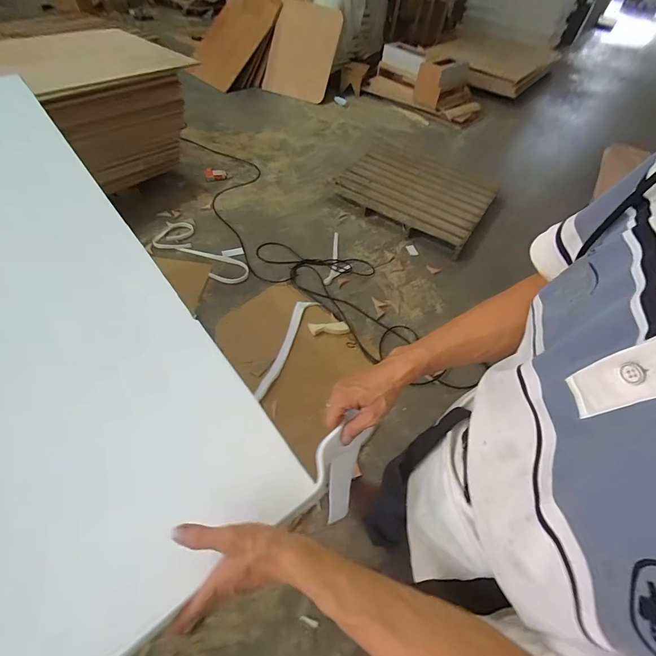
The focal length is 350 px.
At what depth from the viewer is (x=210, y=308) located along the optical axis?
73.33 inches

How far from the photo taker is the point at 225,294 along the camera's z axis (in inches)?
76.83

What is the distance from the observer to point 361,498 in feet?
4.129

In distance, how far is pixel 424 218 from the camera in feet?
8.190

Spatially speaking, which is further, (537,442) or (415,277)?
(415,277)

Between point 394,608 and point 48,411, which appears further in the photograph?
point 48,411

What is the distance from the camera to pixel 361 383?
1.573 feet

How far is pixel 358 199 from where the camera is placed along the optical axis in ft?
8.698

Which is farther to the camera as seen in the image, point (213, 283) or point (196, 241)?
point (196, 241)

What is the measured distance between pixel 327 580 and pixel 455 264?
218.3 cm

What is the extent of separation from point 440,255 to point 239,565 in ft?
7.231

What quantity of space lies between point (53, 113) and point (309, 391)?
1.992 metres

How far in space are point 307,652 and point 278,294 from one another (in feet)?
4.796

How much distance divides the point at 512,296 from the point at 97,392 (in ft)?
2.868

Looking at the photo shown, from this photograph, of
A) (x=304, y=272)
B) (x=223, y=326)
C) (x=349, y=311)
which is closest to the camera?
(x=223, y=326)

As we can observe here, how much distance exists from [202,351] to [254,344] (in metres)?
0.777

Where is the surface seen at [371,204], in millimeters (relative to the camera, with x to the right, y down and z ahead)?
(326, -920, 2636)

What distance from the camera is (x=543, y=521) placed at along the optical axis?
0.771 ft

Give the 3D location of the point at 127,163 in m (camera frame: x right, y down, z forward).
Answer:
(-1.355, -1.111, 2.385)

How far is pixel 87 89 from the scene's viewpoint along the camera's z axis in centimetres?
186.6

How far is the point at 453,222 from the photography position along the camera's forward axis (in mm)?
2495

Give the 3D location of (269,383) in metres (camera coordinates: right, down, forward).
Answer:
(-0.250, 0.234, 1.499)

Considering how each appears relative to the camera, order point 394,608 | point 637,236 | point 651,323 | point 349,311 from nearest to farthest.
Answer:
1. point 651,323
2. point 637,236
3. point 394,608
4. point 349,311
